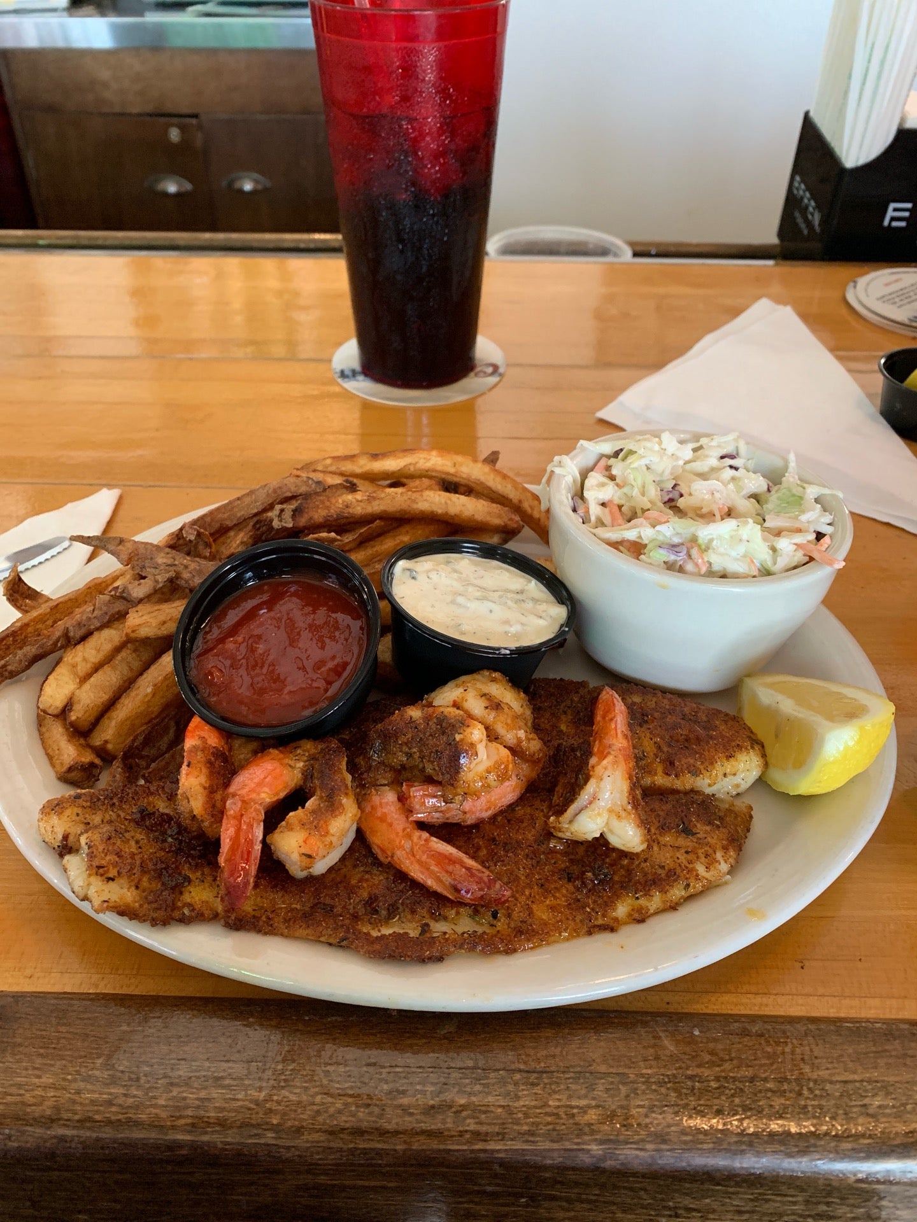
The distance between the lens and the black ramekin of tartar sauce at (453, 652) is 15.7 inches.
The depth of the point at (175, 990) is 14.0 inches.
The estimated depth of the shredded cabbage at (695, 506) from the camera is 17.1 inches.
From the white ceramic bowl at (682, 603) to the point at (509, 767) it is 3.2 inches.
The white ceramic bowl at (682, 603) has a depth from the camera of 15.9 inches.
